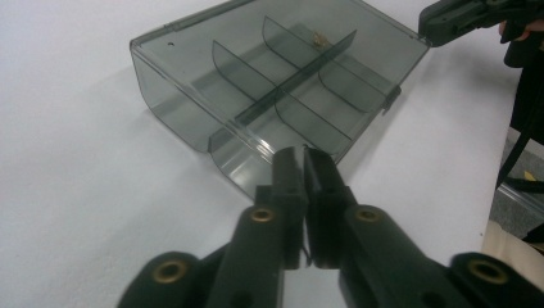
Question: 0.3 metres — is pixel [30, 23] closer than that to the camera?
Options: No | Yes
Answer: Yes

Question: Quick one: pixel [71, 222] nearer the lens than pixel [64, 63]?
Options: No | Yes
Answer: Yes

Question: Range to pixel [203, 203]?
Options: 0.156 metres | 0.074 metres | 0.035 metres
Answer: 0.156 metres

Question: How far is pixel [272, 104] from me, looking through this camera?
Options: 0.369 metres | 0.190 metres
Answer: 0.190 metres

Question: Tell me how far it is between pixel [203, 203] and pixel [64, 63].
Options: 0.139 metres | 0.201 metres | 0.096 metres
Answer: 0.139 metres

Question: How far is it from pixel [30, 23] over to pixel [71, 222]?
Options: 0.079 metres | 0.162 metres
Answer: 0.162 metres

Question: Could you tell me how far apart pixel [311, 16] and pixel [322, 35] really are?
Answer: 0.021 metres

